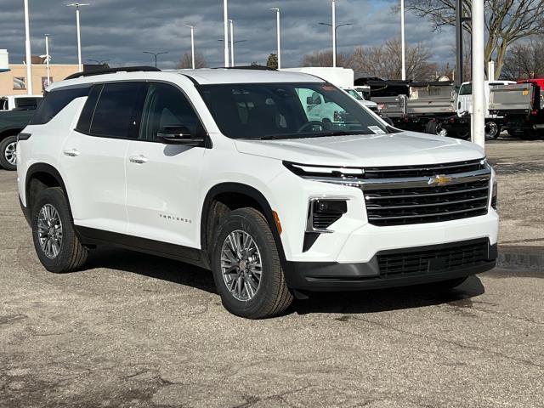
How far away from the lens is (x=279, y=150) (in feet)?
19.4

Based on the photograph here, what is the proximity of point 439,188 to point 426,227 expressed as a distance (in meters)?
0.31

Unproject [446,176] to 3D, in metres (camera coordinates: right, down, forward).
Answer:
(1.22, -0.19, 5.88)

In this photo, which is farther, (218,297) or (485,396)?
(218,297)

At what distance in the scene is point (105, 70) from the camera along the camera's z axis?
8.20 m

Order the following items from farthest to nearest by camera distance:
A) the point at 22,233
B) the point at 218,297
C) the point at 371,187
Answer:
the point at 22,233, the point at 218,297, the point at 371,187

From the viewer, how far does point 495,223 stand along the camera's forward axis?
20.5 ft

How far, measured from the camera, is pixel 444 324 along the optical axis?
5941 millimetres

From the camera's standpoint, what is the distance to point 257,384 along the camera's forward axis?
475cm

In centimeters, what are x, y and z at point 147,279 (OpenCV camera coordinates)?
(-116, 70, 785)

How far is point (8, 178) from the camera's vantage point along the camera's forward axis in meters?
18.6

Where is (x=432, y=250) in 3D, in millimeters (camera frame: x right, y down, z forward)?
(1103, 319, 5793)

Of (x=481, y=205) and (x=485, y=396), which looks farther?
(x=481, y=205)

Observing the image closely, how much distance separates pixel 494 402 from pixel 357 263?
152 cm

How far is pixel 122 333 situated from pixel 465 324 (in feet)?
7.92

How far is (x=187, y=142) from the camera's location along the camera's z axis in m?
6.51

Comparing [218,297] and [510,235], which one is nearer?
[218,297]

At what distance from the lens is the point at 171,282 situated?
7656 millimetres

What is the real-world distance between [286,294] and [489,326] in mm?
1423

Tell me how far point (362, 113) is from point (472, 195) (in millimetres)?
1673

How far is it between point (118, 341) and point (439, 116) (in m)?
27.6

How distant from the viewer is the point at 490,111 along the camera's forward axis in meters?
31.2

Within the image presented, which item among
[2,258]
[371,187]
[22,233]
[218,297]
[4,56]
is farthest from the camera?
[4,56]
